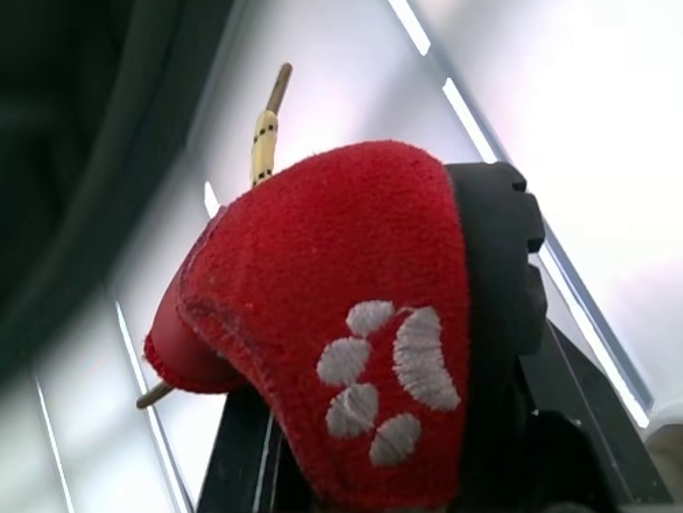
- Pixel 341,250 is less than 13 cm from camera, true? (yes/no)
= yes
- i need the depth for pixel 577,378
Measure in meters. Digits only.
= 0.065
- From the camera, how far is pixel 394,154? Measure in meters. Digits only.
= 0.067
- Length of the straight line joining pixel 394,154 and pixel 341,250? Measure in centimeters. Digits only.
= 1.5
